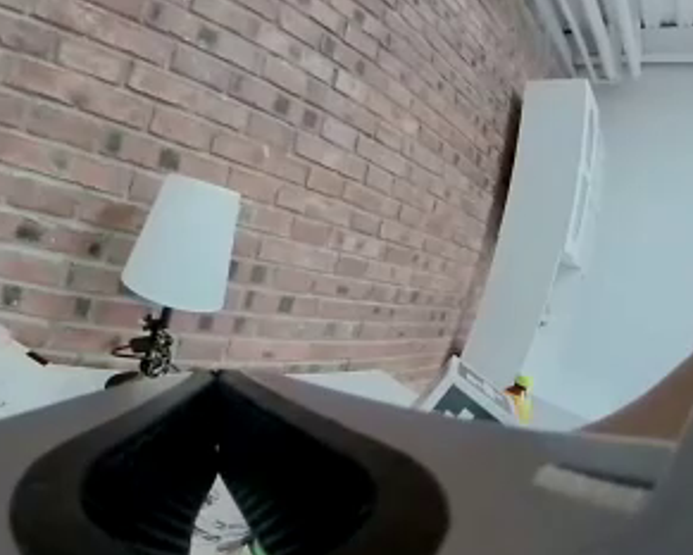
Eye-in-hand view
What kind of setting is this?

It is an indoor room with a brick wall and white furniture.

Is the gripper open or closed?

It looks closed, with the tips together.

Going by depth from the camera, is pixel x=398, y=215 the nearer one relative to the lamp at x=179, y=244?

No

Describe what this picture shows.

A dark gripper is in the foreground of a room with a brick wall, a white-shaded lamp, a tall white cabinet and a small yellow bottle-like object.

